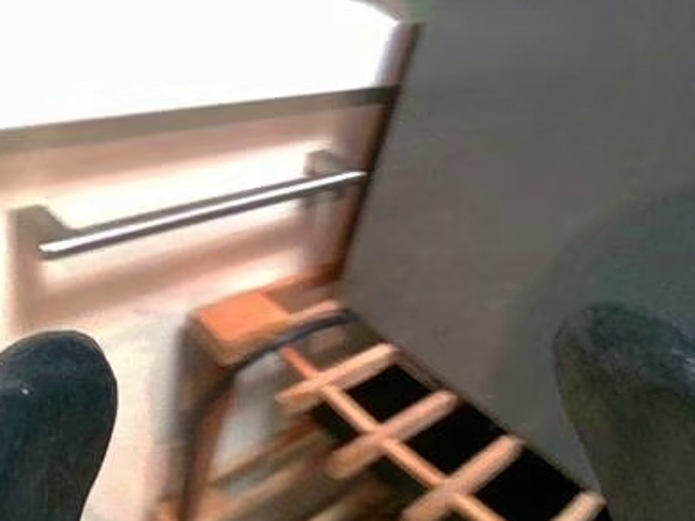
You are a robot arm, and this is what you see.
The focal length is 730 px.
Input: What's the distance to point (57, 215) from the camera position?
A: 49.6 centimetres B: 18.0 centimetres C: 29.9 centimetres
Output: C: 29.9 centimetres
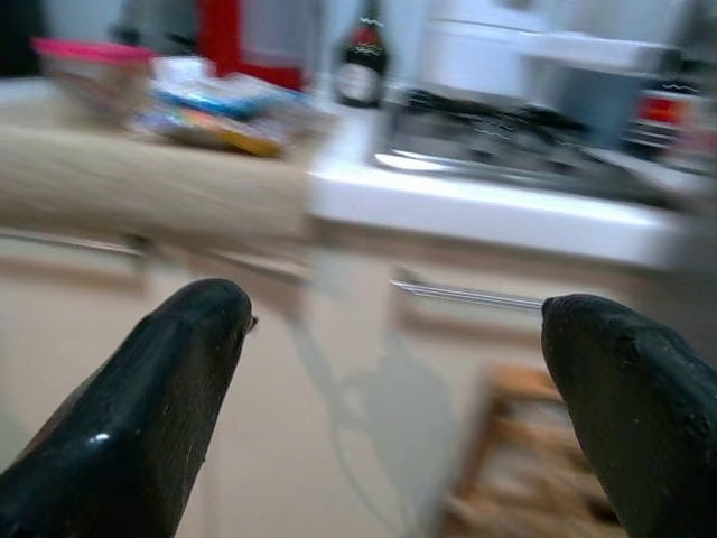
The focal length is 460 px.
Input: What's the distance to point (227, 205) from the camera position?
A: 77.5 centimetres B: 36.2 centimetres C: 7.9 centimetres D: 16.9 centimetres
Output: B: 36.2 centimetres
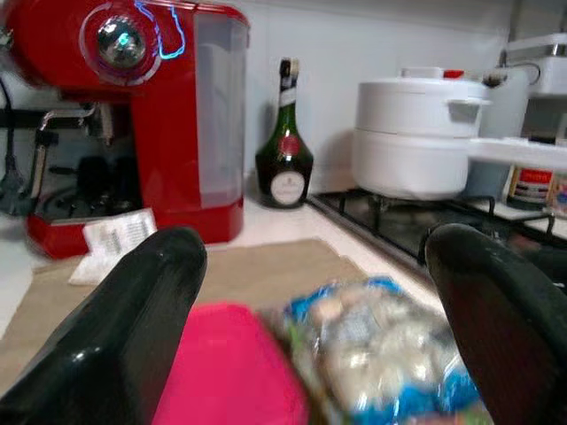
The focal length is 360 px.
Input: What's the distance to point (90, 114) from the camera position?
A: 188.8 centimetres B: 87.2 centimetres C: 40.3 centimetres
Output: C: 40.3 centimetres
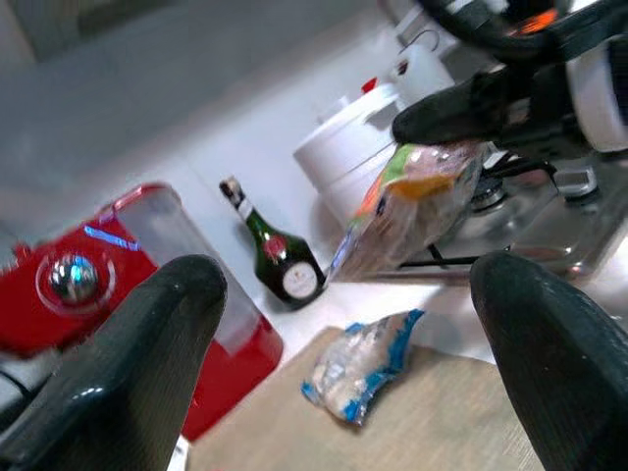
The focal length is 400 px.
Input: What's the distance to point (519, 340) from the camera position?
A: 14.9 centimetres B: 4.0 centimetres C: 7.8 centimetres D: 28.6 centimetres
Output: C: 7.8 centimetres
